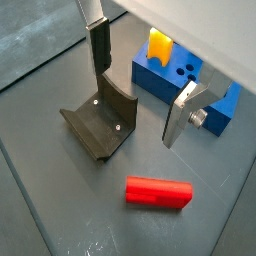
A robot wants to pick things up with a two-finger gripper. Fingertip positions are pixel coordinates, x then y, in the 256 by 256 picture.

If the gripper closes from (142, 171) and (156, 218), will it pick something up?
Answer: Yes

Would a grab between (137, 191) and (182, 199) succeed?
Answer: No

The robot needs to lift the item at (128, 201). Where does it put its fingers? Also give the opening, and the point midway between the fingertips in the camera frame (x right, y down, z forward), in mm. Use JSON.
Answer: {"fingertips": [[155, 176], [156, 211]], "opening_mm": 45, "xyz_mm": [52, 83, 261]}

